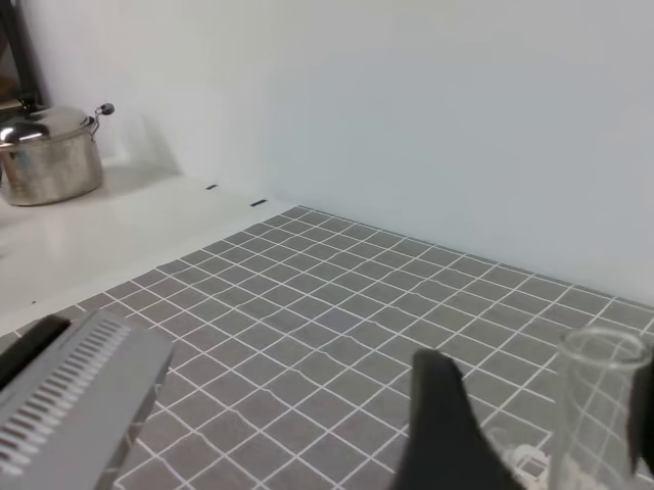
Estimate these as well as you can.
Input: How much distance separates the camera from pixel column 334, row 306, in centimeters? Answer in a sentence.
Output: The camera sees pixel column 334, row 306 at a depth of 73.7 cm.
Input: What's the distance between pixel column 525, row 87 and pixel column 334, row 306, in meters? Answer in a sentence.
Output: The straight-line distance between pixel column 525, row 87 and pixel column 334, row 306 is 0.324 m.
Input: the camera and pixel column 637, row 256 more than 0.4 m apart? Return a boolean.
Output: True
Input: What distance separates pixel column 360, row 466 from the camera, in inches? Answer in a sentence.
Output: The range from the camera to pixel column 360, row 466 is 19.9 in.
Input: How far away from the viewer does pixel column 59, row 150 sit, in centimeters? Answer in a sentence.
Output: From the lens, pixel column 59, row 150 is about 118.6 cm away.
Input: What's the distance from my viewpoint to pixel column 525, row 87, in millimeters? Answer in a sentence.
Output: The distance between the lens and pixel column 525, row 87 is 681 mm.
